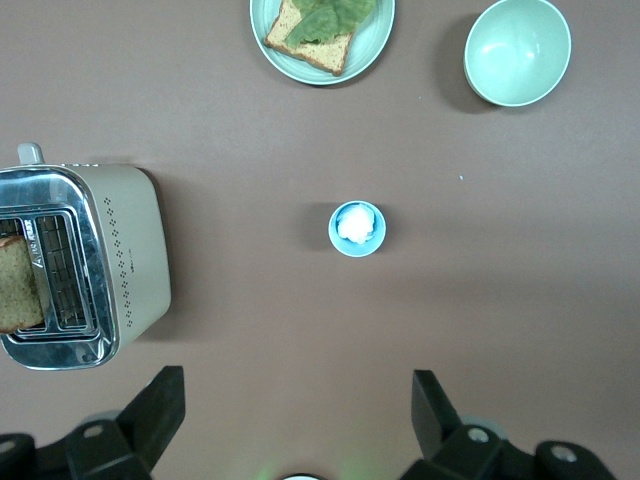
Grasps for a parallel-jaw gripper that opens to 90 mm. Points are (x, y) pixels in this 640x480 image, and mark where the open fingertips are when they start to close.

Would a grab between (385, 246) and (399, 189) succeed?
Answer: No

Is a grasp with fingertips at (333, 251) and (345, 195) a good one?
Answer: Yes

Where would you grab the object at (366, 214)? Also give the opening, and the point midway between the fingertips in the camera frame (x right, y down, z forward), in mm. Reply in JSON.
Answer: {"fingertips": [[327, 233], [385, 217]], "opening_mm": 90, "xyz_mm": [50, -28, 586]}

